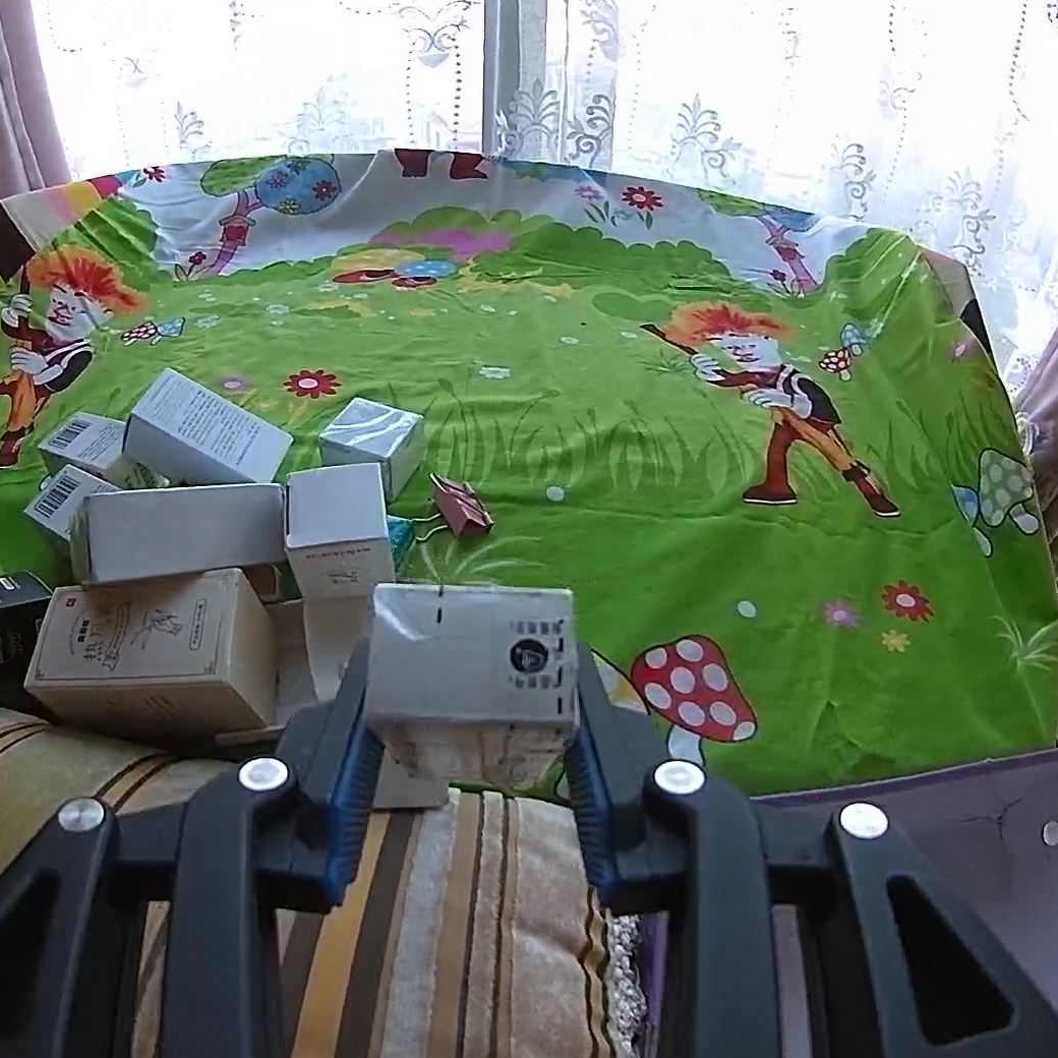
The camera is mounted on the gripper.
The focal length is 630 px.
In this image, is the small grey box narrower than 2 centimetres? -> No.
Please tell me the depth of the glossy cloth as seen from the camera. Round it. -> 39 centimetres.
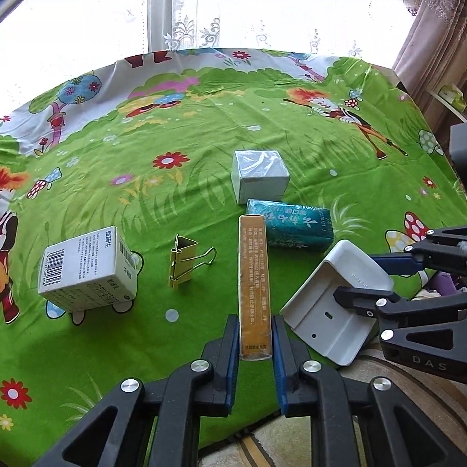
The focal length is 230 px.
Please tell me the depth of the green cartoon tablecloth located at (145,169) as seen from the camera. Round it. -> 22 centimetres.
